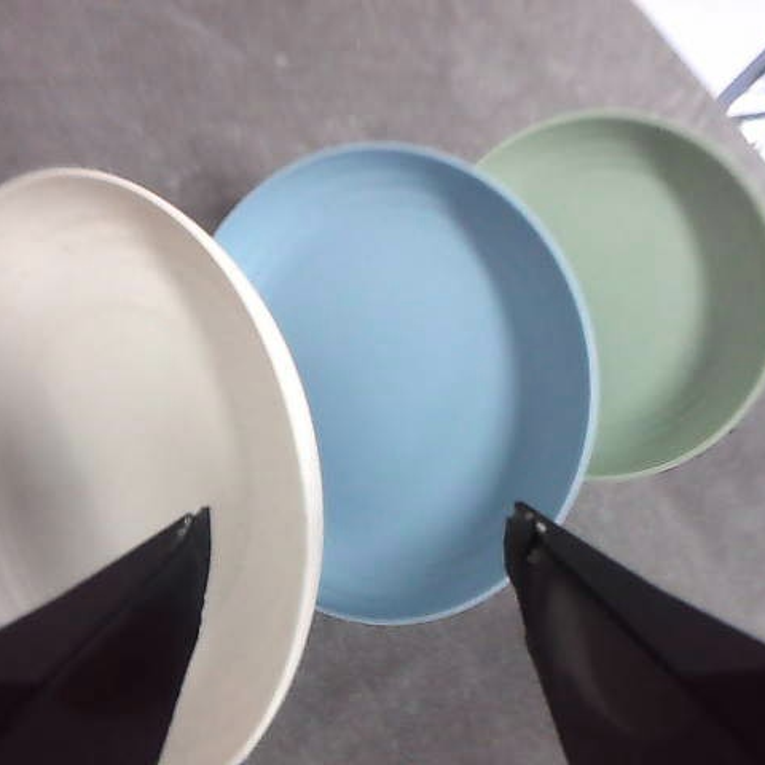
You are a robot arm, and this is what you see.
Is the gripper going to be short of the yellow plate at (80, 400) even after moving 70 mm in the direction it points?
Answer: Yes
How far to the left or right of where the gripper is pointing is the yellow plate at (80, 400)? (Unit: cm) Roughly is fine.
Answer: About 10 cm to the left.
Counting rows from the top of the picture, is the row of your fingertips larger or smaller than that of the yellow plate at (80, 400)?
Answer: The row number is larger for the fingertips.
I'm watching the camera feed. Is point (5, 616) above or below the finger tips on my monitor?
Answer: In the picture, point (5, 616) is below the finger tips.
